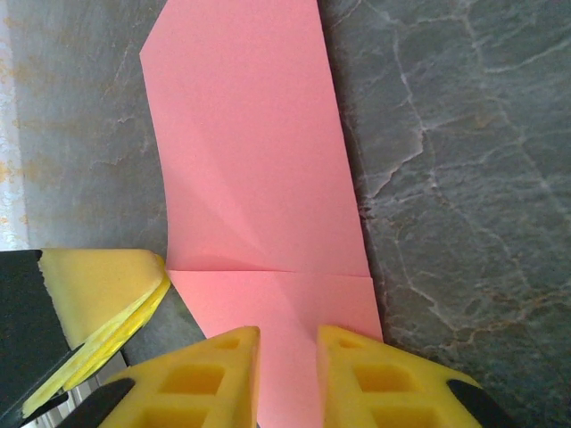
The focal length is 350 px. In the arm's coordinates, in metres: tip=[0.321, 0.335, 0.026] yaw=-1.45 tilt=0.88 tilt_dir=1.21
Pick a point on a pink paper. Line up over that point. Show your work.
Pink paper: pixel (288, 303)
Going straight down, the gripper lands at: (307, 334)
Offset right in the picture ≈ -0.007 m
Offset up in the picture ≈ 0.007 m
Picture right, in the arm's axes = (cos(yaw), sin(yaw)) = (cos(-1.45), sin(-1.45)) = (0.121, -0.993)
Picture up, in the arm's axes = (-sin(yaw), cos(yaw)) = (0.993, 0.121)
Move = offset right * picture right + offset up * picture up = -0.007 * (0.121, -0.993) + 0.007 * (0.993, 0.121) = (0.006, 0.008) m
Goal = tip + move = (0.321, 0.335) + (0.006, 0.008) = (0.327, 0.343) m
Distance to move = sqrt(0.006^2 + 0.008^2) = 0.010 m
Lined up before moving (within 0.02 m)? 0.010 < 0.02, so yes
